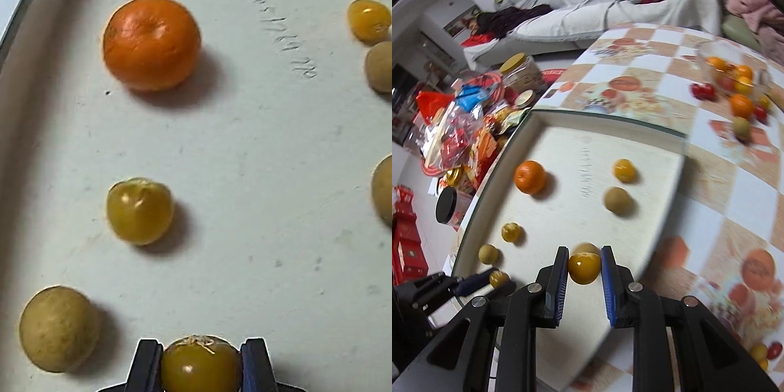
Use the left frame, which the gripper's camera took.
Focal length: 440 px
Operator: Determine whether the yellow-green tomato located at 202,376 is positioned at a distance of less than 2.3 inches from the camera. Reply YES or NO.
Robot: NO
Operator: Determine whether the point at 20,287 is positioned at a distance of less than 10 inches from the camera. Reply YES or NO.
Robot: YES
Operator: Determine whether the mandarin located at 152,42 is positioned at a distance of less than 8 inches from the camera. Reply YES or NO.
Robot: YES
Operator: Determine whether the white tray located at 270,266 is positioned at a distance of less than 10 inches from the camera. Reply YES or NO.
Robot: YES
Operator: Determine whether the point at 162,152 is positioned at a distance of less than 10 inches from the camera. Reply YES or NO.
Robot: YES
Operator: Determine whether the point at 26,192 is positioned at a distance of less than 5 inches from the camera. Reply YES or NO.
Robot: NO
